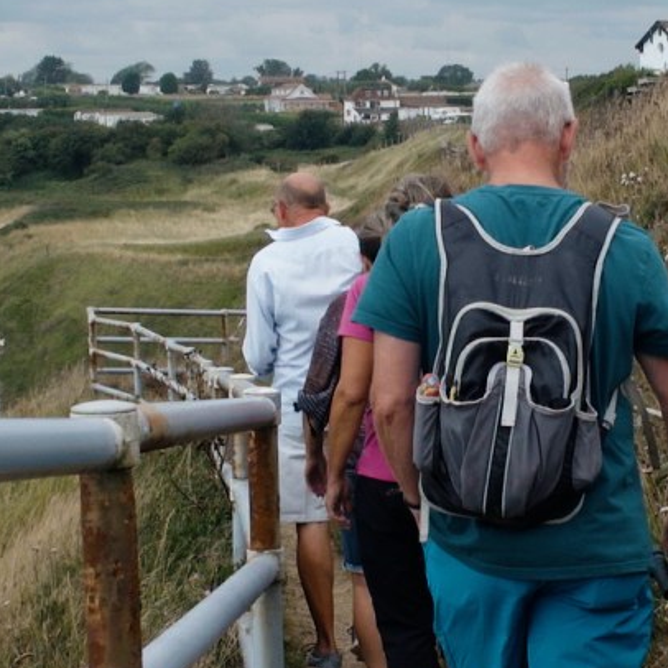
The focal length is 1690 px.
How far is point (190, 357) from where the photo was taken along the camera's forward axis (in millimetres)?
9139

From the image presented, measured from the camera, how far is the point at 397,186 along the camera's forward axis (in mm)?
5272

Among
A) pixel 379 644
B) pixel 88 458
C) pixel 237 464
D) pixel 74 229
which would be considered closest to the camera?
pixel 88 458

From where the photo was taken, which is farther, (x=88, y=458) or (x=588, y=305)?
(x=588, y=305)

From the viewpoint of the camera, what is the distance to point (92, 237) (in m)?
61.1

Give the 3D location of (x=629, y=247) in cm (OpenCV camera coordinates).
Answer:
(54, -16, 318)

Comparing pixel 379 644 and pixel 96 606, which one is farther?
pixel 379 644

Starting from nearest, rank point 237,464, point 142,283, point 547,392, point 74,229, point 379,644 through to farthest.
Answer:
point 547,392 → point 237,464 → point 379,644 → point 142,283 → point 74,229

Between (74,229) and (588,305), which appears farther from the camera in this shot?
(74,229)

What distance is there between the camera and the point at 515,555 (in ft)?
10.6

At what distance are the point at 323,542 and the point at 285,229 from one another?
1146mm

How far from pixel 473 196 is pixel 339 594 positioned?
503 cm

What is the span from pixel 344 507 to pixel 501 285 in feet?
6.48

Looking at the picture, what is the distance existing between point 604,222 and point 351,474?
6.52ft

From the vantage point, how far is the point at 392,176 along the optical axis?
53.2m

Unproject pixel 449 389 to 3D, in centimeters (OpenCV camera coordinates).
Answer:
(21, 10, 314)

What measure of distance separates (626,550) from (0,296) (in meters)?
50.7

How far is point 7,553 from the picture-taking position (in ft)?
32.7

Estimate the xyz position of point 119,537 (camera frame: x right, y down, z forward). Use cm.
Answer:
(-29, 28, 231)

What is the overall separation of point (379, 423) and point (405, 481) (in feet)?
0.42

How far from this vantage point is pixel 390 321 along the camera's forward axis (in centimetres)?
332

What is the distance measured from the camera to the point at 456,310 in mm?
3144

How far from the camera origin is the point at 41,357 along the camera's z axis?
4561 centimetres
